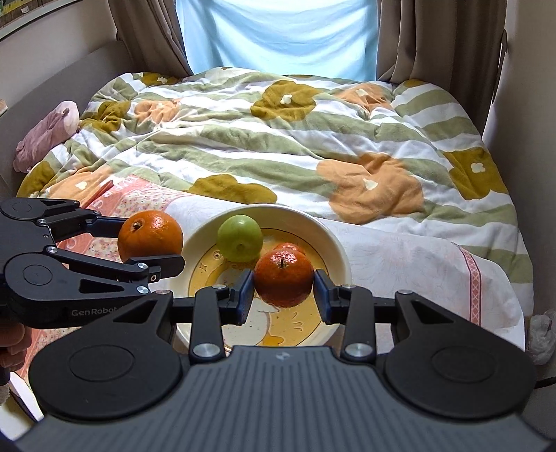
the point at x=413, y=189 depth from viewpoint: 59.2 cm
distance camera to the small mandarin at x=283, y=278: 12.8 cm
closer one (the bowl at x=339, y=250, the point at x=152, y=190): the bowl at x=339, y=250
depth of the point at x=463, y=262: 27.9 cm
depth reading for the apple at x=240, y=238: 28.2 cm
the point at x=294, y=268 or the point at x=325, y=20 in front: the point at x=294, y=268
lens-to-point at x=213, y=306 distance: 8.3 cm
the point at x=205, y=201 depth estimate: 41.1 cm
